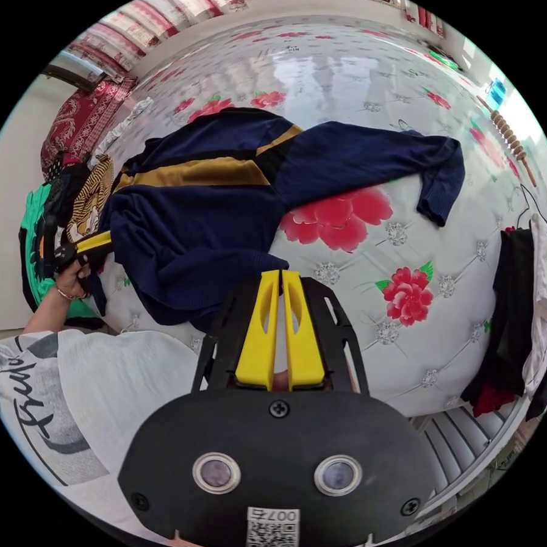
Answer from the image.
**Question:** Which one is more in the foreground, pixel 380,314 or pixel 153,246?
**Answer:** pixel 380,314

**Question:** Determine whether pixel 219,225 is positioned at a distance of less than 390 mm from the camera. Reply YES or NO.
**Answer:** YES

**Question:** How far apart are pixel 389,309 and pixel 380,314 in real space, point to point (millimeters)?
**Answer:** 15 mm

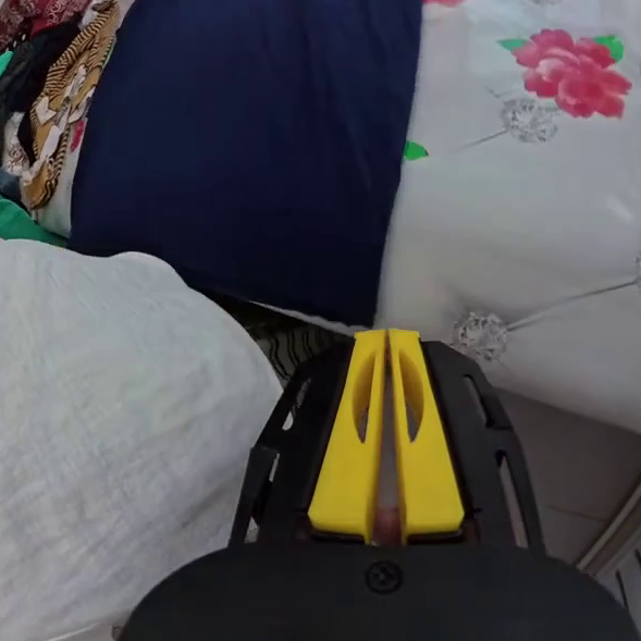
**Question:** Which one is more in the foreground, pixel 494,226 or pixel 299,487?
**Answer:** pixel 299,487

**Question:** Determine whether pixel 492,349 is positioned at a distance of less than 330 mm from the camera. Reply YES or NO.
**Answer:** YES

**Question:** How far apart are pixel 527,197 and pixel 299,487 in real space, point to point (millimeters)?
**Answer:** 180 mm

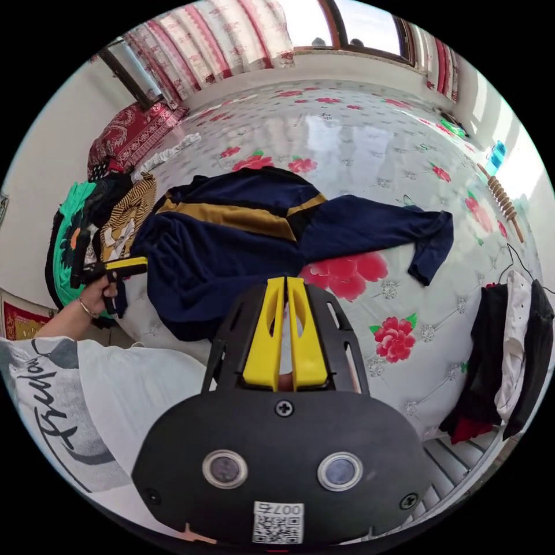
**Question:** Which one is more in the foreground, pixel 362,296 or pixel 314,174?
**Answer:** pixel 362,296

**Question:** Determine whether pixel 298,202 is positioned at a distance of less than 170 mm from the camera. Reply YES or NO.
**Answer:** NO

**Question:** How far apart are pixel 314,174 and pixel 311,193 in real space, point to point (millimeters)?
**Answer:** 82 mm

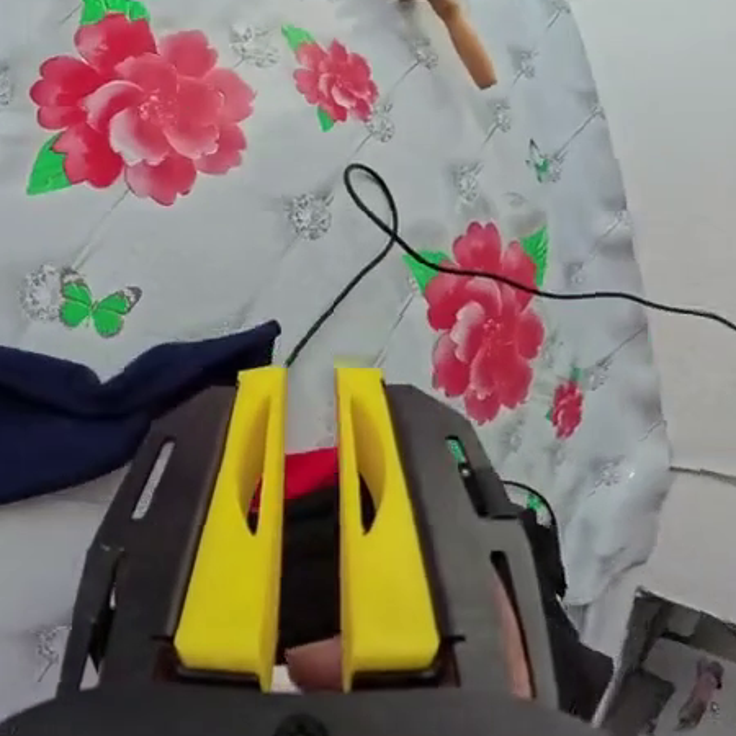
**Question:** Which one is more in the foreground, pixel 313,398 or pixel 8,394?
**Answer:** pixel 8,394

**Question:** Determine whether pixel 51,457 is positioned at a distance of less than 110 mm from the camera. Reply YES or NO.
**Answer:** NO

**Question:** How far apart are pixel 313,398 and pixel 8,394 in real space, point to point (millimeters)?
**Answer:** 202 mm

